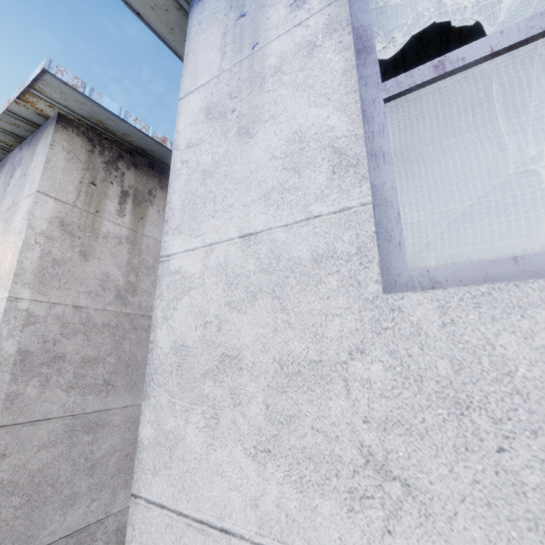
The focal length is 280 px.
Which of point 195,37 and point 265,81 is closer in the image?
point 265,81

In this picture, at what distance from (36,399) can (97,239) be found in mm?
2164

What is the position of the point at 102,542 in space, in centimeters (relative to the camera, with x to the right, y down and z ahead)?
(-222, 352, 362)

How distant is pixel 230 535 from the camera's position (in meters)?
1.18

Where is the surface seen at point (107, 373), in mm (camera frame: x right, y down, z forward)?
(-2365, 1454, 3980)

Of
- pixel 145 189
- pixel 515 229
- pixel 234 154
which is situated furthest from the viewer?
pixel 515 229

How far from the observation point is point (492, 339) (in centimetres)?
91

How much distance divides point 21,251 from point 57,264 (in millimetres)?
399

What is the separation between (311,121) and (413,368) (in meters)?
1.31

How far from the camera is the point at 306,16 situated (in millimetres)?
1759

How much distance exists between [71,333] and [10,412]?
0.99m

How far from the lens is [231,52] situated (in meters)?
2.08

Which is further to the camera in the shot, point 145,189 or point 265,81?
point 145,189

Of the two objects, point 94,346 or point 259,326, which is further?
point 94,346

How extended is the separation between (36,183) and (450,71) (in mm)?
4578

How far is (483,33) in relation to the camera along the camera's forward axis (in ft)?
10.5

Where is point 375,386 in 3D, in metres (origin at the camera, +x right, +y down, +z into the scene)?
(0.39, 0.42, 1.04)

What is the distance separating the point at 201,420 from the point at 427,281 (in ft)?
4.06

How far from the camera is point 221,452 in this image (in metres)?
1.30

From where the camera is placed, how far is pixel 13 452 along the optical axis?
3.01 metres

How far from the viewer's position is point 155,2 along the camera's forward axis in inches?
107

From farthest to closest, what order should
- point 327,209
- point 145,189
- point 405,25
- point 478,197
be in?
1. point 478,197
2. point 145,189
3. point 405,25
4. point 327,209

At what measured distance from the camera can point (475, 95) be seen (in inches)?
160
